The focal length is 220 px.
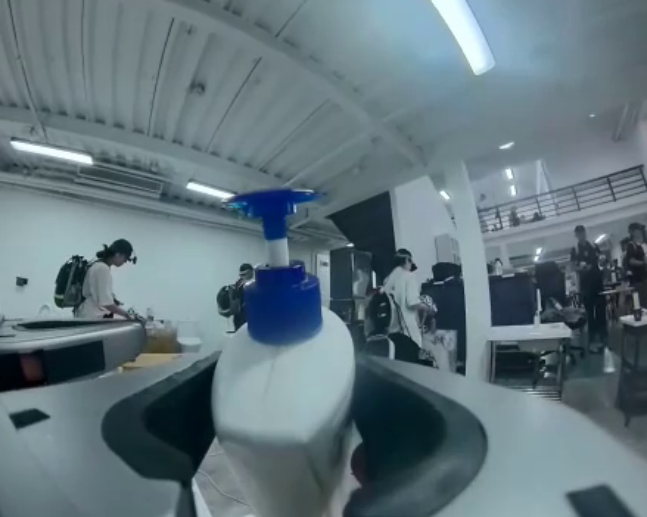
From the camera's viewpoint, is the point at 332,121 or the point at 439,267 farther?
the point at 439,267

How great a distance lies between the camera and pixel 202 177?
9.267ft

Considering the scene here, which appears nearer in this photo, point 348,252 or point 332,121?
point 332,121

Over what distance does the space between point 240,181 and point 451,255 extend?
11.875 ft

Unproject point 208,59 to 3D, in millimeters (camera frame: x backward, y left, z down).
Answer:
(-1199, 843, -1534)

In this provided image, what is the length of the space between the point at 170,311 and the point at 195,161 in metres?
2.42

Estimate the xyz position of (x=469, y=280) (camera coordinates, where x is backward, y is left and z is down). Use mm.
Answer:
(-2075, -1461, 232)

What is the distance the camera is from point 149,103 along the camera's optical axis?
4.766 feet

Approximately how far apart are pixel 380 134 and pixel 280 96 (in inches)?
40.66

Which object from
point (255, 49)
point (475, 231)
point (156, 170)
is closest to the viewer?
point (255, 49)

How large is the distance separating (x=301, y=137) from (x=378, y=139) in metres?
0.88

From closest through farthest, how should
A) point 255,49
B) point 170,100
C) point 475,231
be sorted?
point 255,49 < point 170,100 < point 475,231

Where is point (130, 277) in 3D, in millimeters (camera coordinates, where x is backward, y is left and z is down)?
(-2702, 2946, 343)

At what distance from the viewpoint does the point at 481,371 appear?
180.8 centimetres

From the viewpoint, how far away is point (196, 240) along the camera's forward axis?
354.3 cm

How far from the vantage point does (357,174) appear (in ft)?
10.14

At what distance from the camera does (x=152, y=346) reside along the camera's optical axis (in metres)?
2.31

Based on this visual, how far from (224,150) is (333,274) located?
2464mm

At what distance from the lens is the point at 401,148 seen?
7.240 ft

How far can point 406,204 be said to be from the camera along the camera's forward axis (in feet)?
10.44

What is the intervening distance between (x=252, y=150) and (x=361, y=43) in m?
1.68

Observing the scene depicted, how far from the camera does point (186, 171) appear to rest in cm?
265.1

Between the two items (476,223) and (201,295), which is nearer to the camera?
(476,223)
